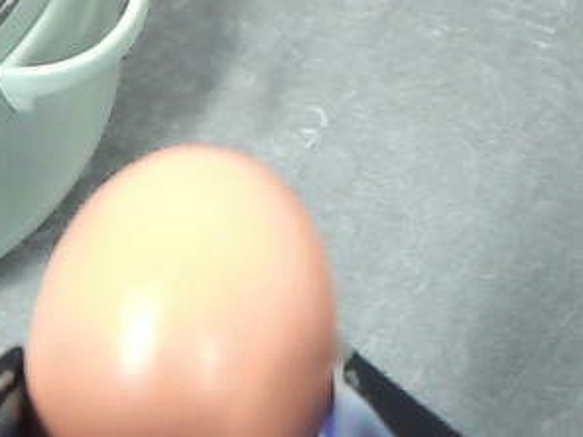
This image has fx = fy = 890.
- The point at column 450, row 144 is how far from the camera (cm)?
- 41.8 cm
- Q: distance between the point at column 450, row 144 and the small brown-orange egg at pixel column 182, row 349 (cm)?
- 33.1 cm
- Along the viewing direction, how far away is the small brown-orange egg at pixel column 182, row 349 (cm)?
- 10.2 cm
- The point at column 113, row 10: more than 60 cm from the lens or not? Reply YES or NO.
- NO
